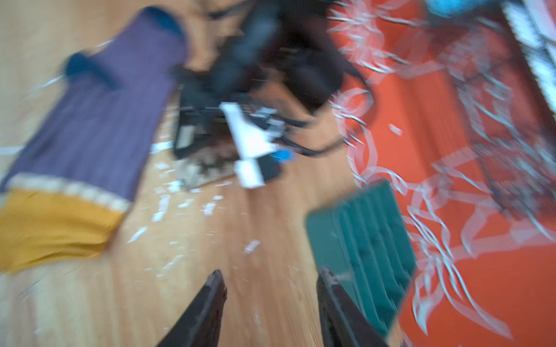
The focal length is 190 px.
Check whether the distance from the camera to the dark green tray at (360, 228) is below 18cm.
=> no
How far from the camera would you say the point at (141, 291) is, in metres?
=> Roughly 0.208m from the viewpoint.
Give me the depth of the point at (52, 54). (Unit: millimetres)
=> Depth: 210mm.
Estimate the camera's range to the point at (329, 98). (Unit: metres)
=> The camera is 0.222m from the point at (329, 98).
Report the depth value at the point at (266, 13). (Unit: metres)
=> 0.177m or so.
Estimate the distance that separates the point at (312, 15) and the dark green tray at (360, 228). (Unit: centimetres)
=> Just about 38.8cm.
